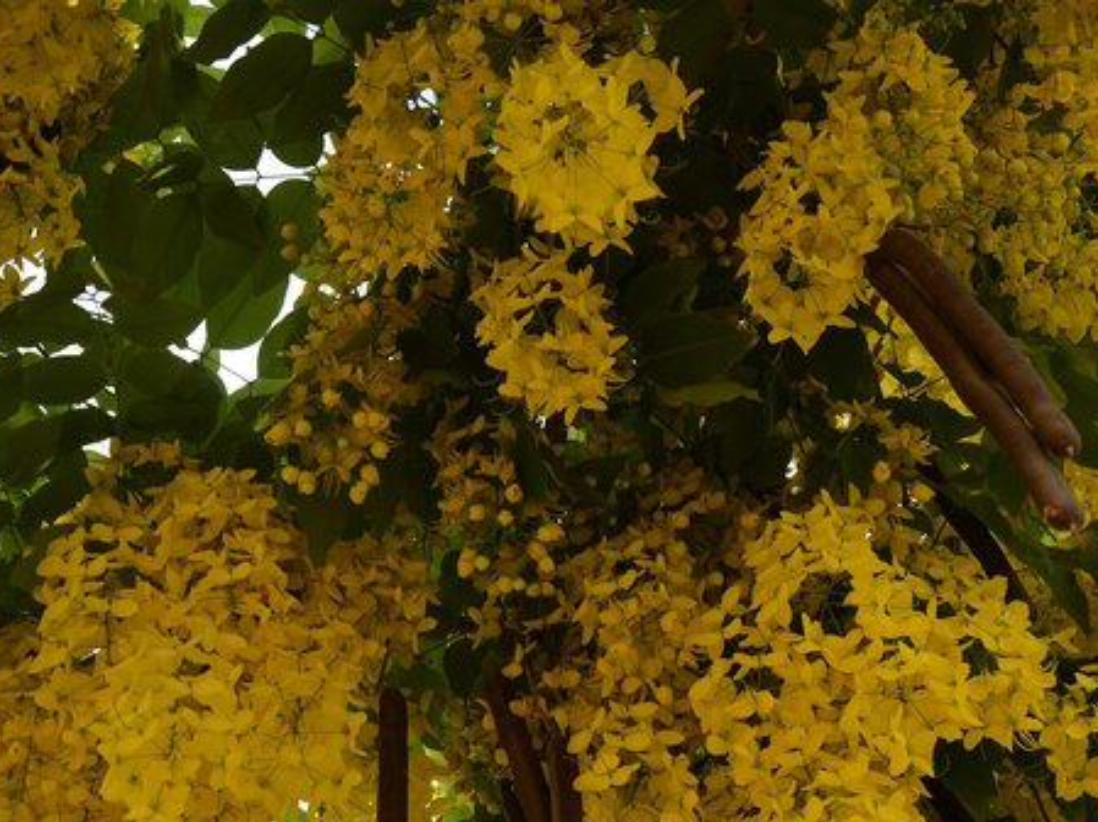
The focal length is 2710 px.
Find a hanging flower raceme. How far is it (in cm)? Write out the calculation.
Position in the image: (815, 223)
Opposite edges: (783, 341), (847, 101)
Span in the image = sqrt((847 - 783)^2 + (341 - 101)^2) = 248 px
Actual span ≈ 22.0 cm
Depth = focal length * actual span / span in the image = 2710 * 22.0 / 248 = 240.4 cm
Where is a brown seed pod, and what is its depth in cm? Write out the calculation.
Position in the image: (984, 338)
Opposite edges: (891, 228), (1074, 453)
Span in the image = sqrt((1074 - 891)^2 + (453 - 228)^2) = 290 px
Actual span ≈ 24.2 cm
Depth = focal length * actual span / span in the image = 2710 * 24.2 / 290 = 226.1 cm
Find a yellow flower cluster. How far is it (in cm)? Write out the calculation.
Position in the image: (407, 148)
Opposite edges: (360, 280), (453, 18)
Span in the image = sqrt((453 - 360)^2 + (280 - 18)^2) = 278 px
Actual span ≈ 25.7 cm
Depth = focal length * actual span / span in the image = 2710 * 25.7 / 278 = 250.5 cm
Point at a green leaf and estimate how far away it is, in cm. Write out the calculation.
Position in the image: (690, 348)
Opposite edges: (639, 355), (754, 338)
Span in the image = sqrt((754 - 639)^2 + (355 - 338)^2) = 116 px
Actual span ≈ 10.6 cm
Depth = focal length * actual span / span in the image = 2710 * 10.6 / 116 = 247.6 cm
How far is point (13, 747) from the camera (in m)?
2.611
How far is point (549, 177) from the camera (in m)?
2.242
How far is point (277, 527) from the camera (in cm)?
258.9
